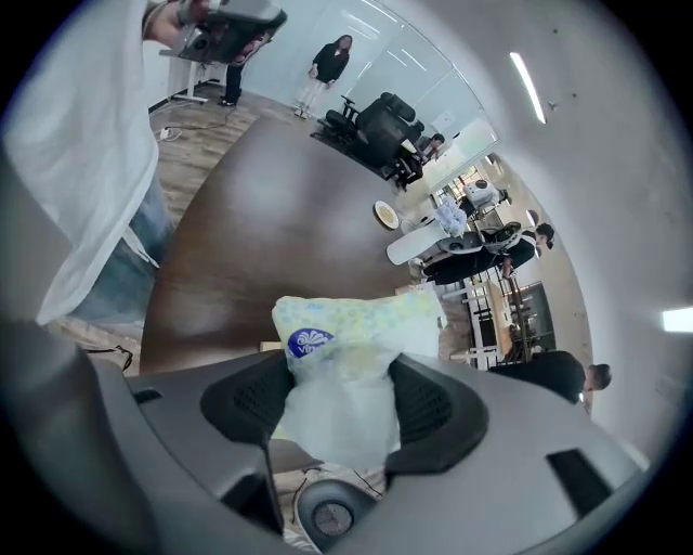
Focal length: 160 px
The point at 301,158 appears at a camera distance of 57.5 cm.
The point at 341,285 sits 47.2 cm from the camera.
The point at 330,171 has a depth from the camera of 64.4 cm.
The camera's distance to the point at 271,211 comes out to 42.5 cm.
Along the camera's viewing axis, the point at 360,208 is 65.8 cm out.
